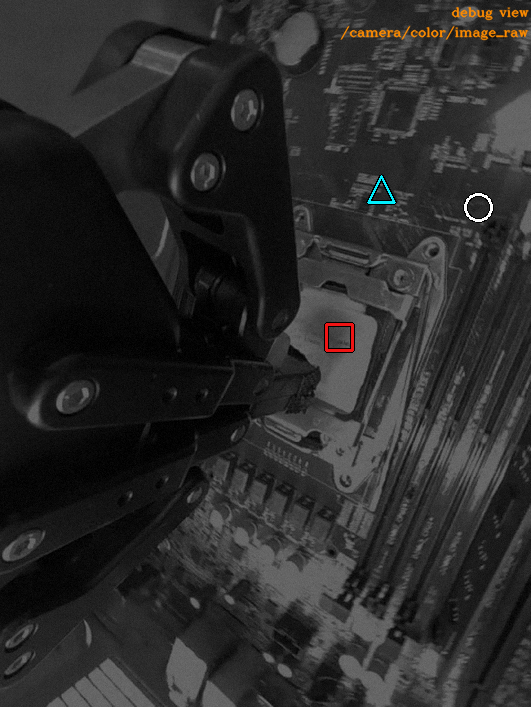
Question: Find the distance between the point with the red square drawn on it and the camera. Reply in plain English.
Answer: Approximately 166 mm.

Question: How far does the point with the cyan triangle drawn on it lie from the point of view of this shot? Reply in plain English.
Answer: About 164 mm from the camera.

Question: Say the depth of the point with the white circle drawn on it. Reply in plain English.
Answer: 148 mm from the camera.

